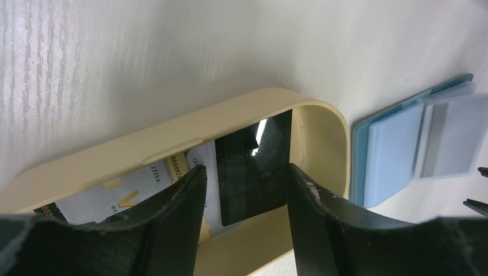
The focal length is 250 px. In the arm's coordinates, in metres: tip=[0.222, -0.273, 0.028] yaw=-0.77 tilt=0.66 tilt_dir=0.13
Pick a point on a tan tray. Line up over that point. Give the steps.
Tan tray: at (244, 248)
Where the gripper would land: (240, 164)
Error right in the picture ≈ -0.003 m
Error up in the picture ≈ -0.057 m
Picture right, in the arm's axes = (cos(yaw), sin(yaw)) = (cos(-0.77), sin(-0.77)) = (0.718, -0.696)
Picture up, in the arm's axes = (-sin(yaw), cos(yaw)) = (0.696, 0.718)
Move = error right × picture right + error up × picture up = -0.003 × (0.718, -0.696) + (-0.057) × (0.696, 0.718) = (-0.042, -0.039) m
Target = tip + move = (0.222, -0.273) + (-0.042, -0.039) = (0.180, -0.312) m
Length of the move = √((-0.042)² + (-0.039)²) = 0.057 m
Lined up before the move (within 0.02 m)? 0.057 ≥ 0.02, so no
